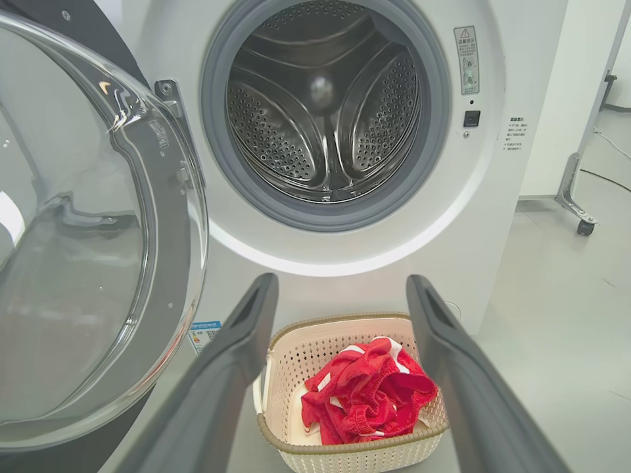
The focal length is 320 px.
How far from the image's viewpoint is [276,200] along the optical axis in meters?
0.491

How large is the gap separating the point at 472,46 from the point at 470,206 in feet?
0.710

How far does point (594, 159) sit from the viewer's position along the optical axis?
155.2 cm

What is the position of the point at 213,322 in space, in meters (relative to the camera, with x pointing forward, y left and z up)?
(0.588, 0.175, -0.150)

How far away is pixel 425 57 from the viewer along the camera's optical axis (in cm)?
37.3

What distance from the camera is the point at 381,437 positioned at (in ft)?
1.395

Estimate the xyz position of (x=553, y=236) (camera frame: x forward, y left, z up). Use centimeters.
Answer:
(97.2, -76.8, -0.3)

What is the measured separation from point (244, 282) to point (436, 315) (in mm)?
480

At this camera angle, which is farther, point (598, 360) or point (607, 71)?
point (607, 71)

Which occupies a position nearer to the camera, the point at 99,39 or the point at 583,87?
the point at 99,39

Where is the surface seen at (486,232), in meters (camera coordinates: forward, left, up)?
(0.495, -0.274, 0.005)

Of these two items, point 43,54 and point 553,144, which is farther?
point 553,144

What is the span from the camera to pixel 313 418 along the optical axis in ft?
1.675

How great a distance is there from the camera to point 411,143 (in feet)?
1.516

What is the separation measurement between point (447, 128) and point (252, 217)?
12.09 inches

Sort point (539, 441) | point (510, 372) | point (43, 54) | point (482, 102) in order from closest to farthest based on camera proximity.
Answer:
1. point (539, 441)
2. point (43, 54)
3. point (482, 102)
4. point (510, 372)

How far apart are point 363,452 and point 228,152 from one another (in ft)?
1.337

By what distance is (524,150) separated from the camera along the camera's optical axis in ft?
1.382

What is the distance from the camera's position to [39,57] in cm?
20.3

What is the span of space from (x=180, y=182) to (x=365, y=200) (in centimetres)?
28.1

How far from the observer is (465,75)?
0.387 meters

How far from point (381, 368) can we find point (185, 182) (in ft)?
1.195

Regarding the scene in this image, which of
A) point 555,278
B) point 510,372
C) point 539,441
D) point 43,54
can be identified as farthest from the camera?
point 555,278
